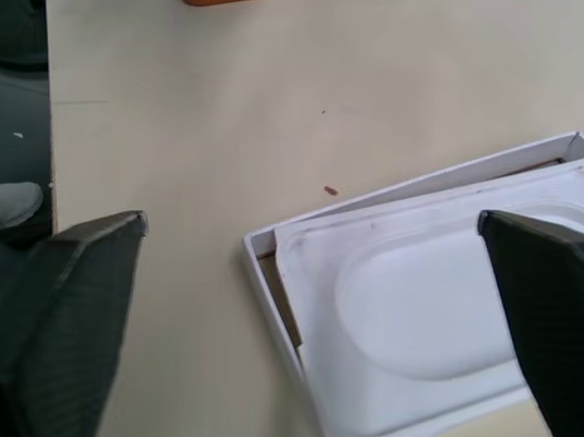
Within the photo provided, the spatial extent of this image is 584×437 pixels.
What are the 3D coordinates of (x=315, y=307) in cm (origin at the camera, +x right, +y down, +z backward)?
(0.9, 3.5, -19.6)

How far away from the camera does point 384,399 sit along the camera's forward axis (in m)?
0.18

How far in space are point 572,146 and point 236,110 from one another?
6.94 inches

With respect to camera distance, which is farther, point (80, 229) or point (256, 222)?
point (256, 222)

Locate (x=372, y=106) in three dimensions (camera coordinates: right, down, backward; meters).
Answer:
(0.045, -0.063, -0.277)

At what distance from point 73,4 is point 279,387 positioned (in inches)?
11.33

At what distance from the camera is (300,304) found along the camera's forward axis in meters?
0.19

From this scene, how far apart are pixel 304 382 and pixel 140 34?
0.24m

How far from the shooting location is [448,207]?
22.7 centimetres

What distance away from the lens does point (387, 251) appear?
0.22m

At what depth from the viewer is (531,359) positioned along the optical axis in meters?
0.09

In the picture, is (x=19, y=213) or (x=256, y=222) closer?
(x=256, y=222)

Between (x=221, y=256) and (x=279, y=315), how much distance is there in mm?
42

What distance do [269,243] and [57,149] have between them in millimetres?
125

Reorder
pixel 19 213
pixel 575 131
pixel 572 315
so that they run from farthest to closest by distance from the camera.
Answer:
pixel 19 213
pixel 575 131
pixel 572 315

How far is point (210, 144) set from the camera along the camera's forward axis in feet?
0.84

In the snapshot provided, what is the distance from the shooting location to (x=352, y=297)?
0.666 feet

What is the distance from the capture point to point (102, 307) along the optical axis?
7.7cm

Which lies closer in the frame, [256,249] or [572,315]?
[572,315]

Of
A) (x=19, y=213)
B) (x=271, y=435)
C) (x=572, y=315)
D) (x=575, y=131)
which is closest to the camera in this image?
(x=572, y=315)

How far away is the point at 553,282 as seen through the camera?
7.7cm

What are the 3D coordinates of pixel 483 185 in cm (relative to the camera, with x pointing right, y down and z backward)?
(8.9, -1.5, -23.2)

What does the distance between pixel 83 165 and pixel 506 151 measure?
0.21 m
